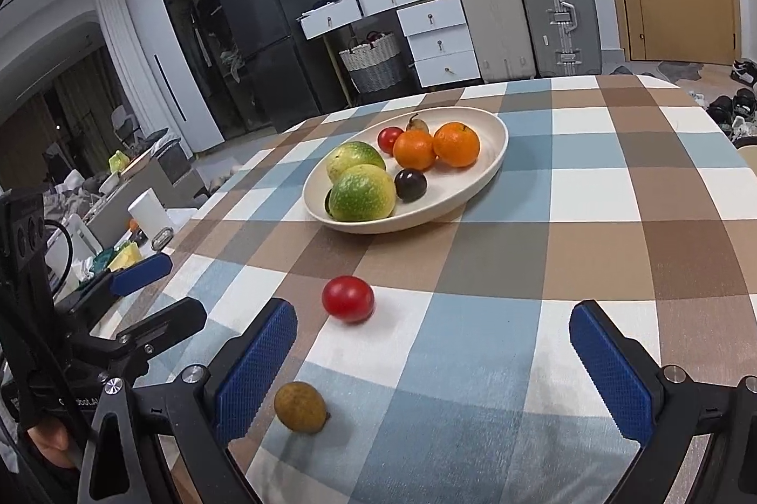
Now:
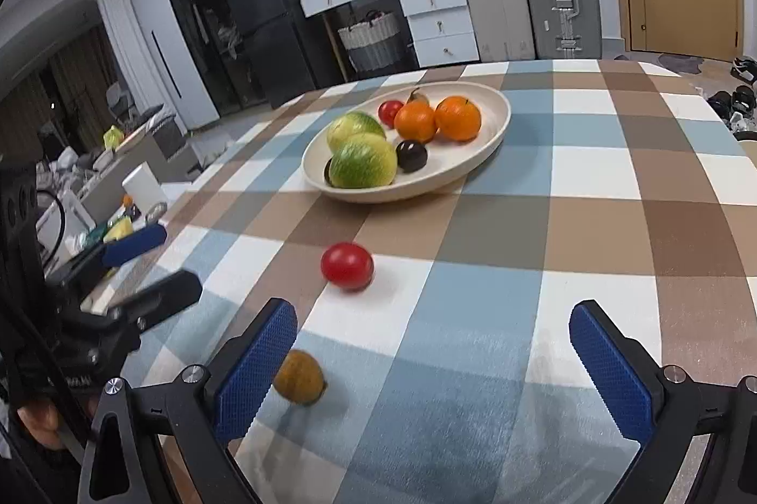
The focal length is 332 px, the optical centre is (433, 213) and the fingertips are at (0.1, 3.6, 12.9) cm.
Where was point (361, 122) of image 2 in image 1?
[360, 151]
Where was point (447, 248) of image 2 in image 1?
[446, 279]
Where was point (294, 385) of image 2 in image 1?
[297, 416]
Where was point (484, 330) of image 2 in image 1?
[483, 361]
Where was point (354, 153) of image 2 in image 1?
[353, 185]
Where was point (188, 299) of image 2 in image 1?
[193, 326]
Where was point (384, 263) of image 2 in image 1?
[385, 296]
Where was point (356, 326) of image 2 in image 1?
[358, 358]
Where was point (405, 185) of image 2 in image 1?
[404, 216]
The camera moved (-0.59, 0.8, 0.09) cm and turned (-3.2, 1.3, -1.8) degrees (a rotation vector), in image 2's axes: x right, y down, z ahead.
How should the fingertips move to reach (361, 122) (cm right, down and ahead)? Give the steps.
Match in image 1: (360, 151)
Lens distortion: small
With the camera's turn undone = (360, 151) rotated by (3.2, -1.3, 1.8) degrees = (353, 129)
Parallax in x = 353 - 361 = -8 px, too small to triangulate
Depth ≈ 27.4 cm
Right of the camera ≈ -6.2 cm
Down from the camera ≈ -7.9 cm
From the fingertips = (right, down, depth) - fingertips = (-6.2, -7.9, 27.4) - (0.1, 3.6, 12.9) = (-6.3, -11.5, 14.5) cm
Between the fingers? no
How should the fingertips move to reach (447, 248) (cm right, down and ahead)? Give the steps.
Match in image 1: (446, 279)
Lens distortion: too large to triangulate
Depth ≈ 20.6 cm
Right of the camera = (x - centre x) × depth / focal length = (447 - 433) × 20.6 / 332 = 0.9 cm
Down from the camera = (y - centre y) × depth / focal length = (248 - 213) × 20.6 / 332 = 2.2 cm
From the fingertips = (right, down, depth) - fingertips = (0.9, 2.2, 20.6) - (0.1, 3.6, 12.9) = (0.8, -1.4, 7.7) cm
Between the fingers? no
